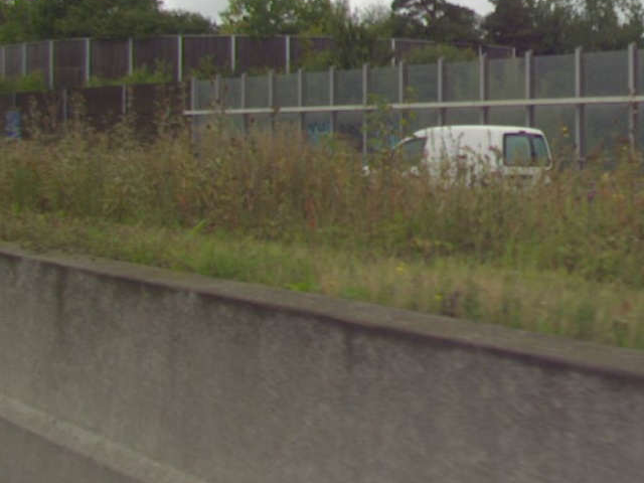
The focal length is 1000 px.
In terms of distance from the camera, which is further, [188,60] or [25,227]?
[188,60]

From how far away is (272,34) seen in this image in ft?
253

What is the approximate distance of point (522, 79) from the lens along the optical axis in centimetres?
3038

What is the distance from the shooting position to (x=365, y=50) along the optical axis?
48061 millimetres

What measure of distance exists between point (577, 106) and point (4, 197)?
21.5m

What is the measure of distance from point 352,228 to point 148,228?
1732mm

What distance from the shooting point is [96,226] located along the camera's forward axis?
7.88 meters

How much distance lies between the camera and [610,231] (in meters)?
5.25

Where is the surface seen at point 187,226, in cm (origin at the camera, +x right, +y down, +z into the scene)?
(-90, -11, 734)

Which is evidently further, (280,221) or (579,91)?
(579,91)

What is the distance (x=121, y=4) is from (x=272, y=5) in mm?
12487

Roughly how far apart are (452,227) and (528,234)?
0.45 metres

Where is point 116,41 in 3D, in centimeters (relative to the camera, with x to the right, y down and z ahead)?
(-1534, -1491, 8025)

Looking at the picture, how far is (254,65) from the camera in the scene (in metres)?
77.2

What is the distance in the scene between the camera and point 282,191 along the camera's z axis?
7873 millimetres

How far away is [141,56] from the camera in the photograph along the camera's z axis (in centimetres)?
7923

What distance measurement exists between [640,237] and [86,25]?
8132 cm

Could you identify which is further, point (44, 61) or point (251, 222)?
point (44, 61)

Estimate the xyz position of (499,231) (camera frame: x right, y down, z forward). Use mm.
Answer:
(949, -43, 5371)

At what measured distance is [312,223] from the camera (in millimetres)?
6878

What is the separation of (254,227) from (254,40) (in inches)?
2801

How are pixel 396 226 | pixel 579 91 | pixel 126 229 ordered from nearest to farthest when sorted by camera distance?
pixel 396 226 < pixel 126 229 < pixel 579 91

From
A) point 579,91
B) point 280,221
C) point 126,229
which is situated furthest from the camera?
point 579,91
